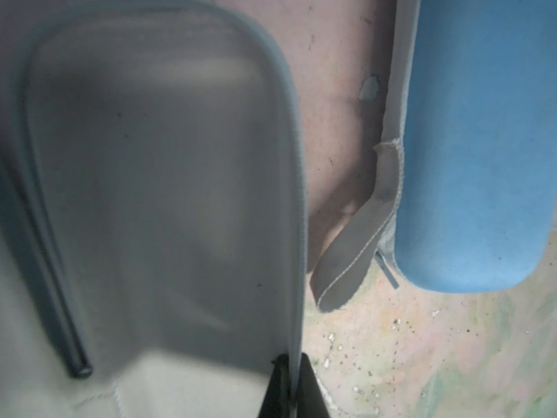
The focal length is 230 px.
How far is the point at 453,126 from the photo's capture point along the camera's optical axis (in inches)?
3.05

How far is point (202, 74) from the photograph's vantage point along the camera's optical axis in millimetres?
92

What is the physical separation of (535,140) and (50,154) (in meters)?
0.17

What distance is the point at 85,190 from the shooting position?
90 mm

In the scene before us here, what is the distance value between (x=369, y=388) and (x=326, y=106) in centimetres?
16.1

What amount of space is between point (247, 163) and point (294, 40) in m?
0.05

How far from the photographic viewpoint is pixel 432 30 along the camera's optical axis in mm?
77

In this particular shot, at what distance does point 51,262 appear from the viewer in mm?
89

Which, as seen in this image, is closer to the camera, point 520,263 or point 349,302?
point 520,263

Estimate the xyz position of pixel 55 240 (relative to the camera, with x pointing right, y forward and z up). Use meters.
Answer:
(-0.080, 0.089, -0.011)

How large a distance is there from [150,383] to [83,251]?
2.48 inches

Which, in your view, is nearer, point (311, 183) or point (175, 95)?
point (175, 95)

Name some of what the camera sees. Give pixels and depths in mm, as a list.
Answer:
- closed light blue oblong sleeve [489,144]: 80 mm
- open grey-lined clamshell sleeve [165,199]: 95 mm

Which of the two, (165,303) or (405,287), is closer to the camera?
(165,303)

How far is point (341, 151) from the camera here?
113 millimetres

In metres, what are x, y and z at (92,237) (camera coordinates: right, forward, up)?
(-0.070, 0.092, -0.010)

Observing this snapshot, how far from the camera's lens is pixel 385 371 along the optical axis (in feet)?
0.47

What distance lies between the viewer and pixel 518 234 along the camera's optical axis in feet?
0.28
